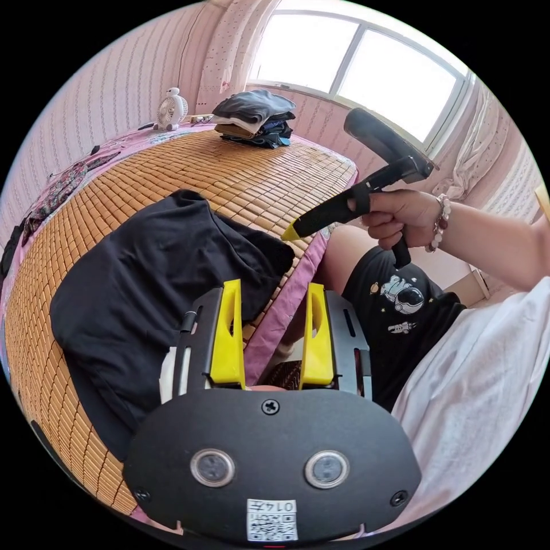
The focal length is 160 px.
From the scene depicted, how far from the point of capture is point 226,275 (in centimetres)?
21.5

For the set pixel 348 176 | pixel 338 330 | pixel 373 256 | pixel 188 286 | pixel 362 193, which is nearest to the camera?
pixel 338 330

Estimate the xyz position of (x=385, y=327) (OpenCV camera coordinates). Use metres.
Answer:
(0.153, 0.068, 0.193)

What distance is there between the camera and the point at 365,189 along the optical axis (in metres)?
0.133

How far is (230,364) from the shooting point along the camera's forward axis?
0.209 ft

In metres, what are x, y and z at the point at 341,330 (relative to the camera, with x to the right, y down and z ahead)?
(0.034, 0.027, 0.081)

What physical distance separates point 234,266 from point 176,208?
16.4 centimetres

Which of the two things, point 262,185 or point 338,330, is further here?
point 262,185

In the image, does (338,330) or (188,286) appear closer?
(338,330)

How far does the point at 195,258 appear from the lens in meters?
0.214

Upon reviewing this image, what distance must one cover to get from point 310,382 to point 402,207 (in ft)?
0.579

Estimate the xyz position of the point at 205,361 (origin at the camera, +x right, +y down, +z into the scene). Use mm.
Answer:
(-33, 36, 63)

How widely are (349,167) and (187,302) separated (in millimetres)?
913

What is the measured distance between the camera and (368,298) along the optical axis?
0.233m

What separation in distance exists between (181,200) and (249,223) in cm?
13.7

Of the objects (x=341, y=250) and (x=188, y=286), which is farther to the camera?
(x=341, y=250)

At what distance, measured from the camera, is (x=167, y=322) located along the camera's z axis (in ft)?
0.557

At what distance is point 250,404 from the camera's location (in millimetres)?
45

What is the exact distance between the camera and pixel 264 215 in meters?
0.320

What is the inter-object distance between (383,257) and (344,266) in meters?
0.079

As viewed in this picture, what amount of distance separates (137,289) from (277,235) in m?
0.249

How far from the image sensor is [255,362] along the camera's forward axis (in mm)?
206

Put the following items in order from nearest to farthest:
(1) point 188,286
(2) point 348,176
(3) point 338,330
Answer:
(3) point 338,330, (1) point 188,286, (2) point 348,176
